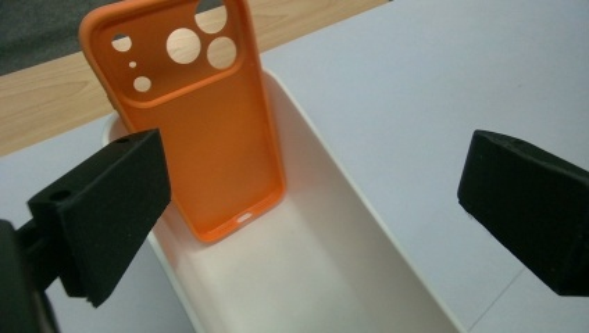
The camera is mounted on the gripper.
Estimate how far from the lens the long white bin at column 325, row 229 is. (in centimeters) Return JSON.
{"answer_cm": 21.1}
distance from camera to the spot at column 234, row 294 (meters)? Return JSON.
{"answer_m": 0.206}
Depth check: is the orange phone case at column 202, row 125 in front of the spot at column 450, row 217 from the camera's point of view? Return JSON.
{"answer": true}
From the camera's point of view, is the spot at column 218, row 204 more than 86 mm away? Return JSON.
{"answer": true}
